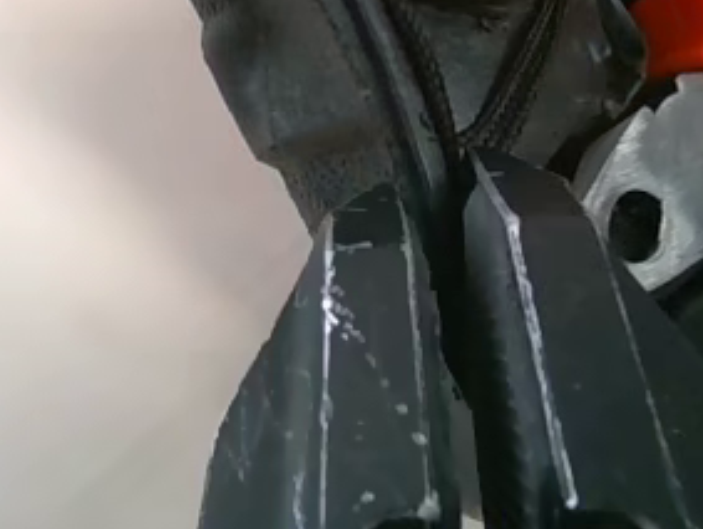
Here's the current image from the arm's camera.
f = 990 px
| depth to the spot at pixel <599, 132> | 12.5 cm. |
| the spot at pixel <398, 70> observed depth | 9.1 cm. |
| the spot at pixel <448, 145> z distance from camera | 9.3 cm. |
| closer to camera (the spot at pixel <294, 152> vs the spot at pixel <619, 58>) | The spot at pixel <294, 152>. |
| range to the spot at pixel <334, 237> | 7.8 cm. |
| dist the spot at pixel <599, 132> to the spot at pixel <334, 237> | 6.0 cm. |
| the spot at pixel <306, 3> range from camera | 9.3 cm. |
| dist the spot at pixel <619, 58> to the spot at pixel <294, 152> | 4.8 cm. |
